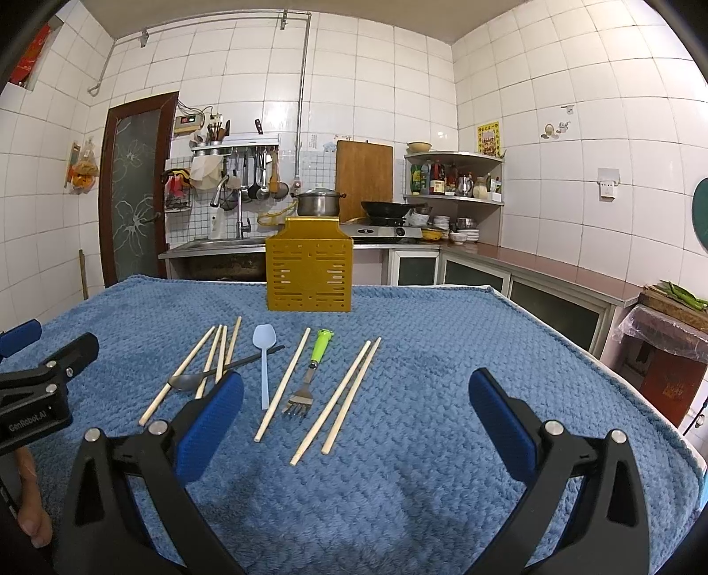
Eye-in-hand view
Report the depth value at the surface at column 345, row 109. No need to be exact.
1.68m.

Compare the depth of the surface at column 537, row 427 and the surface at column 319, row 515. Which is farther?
The surface at column 319, row 515.

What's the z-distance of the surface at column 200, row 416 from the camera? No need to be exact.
0.07m.

